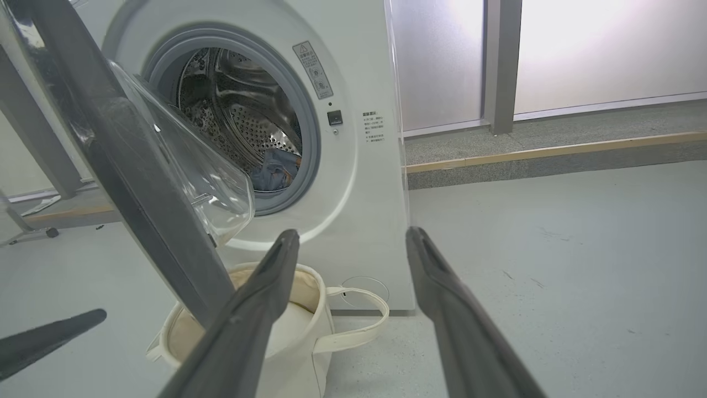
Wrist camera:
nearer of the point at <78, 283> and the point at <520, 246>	the point at <520, 246>
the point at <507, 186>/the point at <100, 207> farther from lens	the point at <100, 207>
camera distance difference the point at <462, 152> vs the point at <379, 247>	573 mm
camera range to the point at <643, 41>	1019 mm
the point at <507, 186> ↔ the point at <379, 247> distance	773 mm
